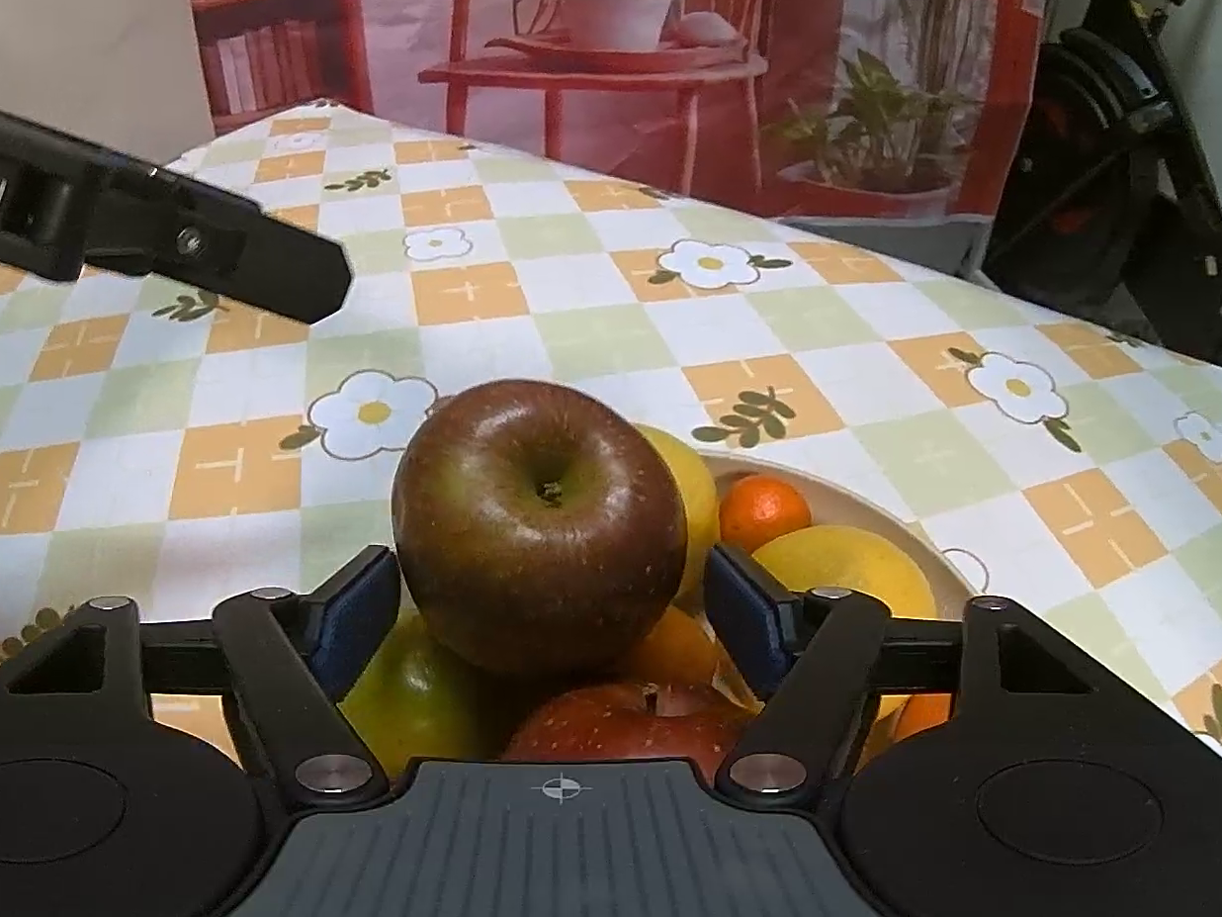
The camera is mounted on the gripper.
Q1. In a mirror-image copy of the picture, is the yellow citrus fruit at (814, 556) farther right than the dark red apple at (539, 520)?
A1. no

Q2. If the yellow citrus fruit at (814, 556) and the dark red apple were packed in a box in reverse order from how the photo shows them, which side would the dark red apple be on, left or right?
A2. right

